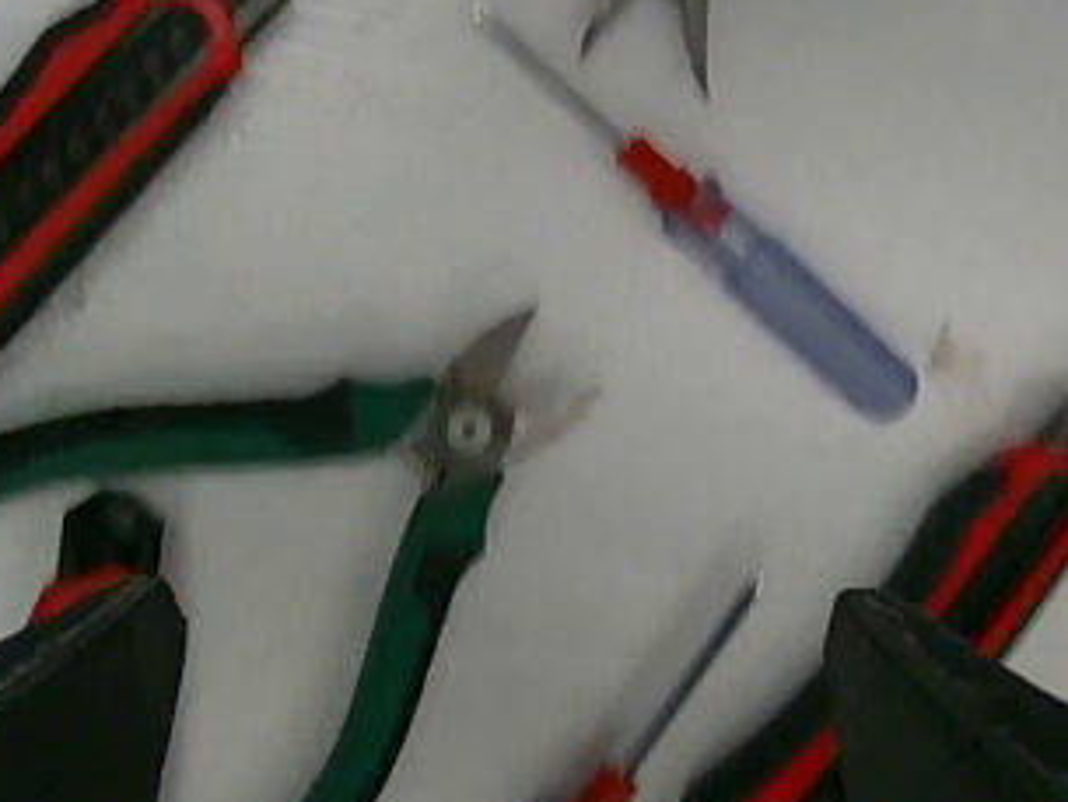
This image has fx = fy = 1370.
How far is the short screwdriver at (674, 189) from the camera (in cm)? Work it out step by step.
Actual size ≈ 12.6 cm
Edges: (483, 4), (904, 410)
Size in pixels = √((904 − 483)² + (410 − 4)²) = 585 px
Depth = focal length × actual size / size in pixels = 1370 × 12.6 / 585 = 29.5 cm
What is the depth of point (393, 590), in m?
0.289
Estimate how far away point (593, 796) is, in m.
0.307
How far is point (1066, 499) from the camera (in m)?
0.310
